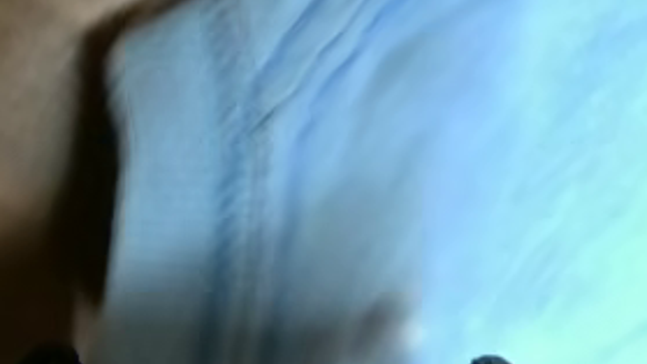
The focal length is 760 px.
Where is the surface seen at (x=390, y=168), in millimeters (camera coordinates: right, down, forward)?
(10, -2, 119)

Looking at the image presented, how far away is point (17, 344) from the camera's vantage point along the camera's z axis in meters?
0.101

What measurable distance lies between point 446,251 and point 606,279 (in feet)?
0.128

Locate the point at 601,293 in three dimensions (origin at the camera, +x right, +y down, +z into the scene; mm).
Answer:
(52, 21, 148)

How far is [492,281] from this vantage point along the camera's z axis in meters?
0.134

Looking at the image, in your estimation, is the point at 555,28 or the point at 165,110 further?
the point at 555,28

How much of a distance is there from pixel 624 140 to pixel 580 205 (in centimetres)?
1.4

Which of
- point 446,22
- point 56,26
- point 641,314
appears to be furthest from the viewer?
point 641,314

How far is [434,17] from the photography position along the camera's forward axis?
0.376ft

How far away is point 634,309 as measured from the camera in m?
0.153

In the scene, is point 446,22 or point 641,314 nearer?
point 446,22

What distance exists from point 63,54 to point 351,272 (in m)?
0.055

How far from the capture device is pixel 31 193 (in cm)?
9.7

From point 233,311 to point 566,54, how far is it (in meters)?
0.070

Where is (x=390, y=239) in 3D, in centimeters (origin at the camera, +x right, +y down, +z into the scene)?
(1.0, 0.9, 12.2)

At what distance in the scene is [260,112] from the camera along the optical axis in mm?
107

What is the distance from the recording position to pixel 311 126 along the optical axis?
11.1 centimetres

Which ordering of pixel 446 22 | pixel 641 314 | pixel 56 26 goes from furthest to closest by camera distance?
pixel 641 314 → pixel 446 22 → pixel 56 26

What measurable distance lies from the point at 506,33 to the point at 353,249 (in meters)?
0.042

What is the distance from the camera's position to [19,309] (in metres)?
0.100

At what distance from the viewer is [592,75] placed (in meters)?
0.132

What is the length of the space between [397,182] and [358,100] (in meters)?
0.015

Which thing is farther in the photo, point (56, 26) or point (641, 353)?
point (641, 353)
